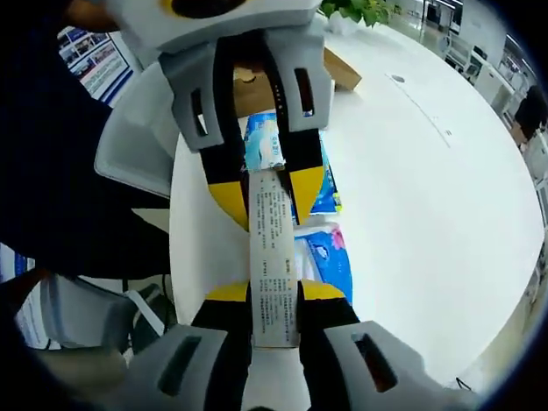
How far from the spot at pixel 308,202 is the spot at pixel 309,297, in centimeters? 5.9 centimeters.
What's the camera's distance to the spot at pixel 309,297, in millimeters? 84 millimeters.
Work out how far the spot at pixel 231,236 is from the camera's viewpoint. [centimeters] 25.1 centimeters.
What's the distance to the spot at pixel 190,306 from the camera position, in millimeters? 220 millimeters.
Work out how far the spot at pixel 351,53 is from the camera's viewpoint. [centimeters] 41.0 centimeters.
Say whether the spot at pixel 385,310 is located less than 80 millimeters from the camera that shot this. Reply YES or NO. NO.
